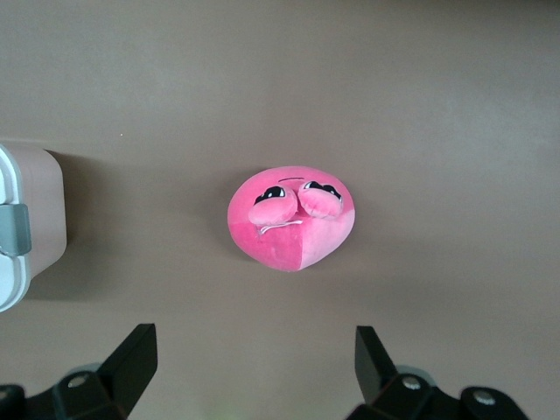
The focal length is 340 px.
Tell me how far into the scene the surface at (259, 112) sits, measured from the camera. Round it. 54 centimetres
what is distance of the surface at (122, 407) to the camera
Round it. 13 centimetres
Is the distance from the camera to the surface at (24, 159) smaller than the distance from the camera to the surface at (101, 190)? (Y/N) Y
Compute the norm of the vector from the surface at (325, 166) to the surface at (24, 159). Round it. 43 centimetres
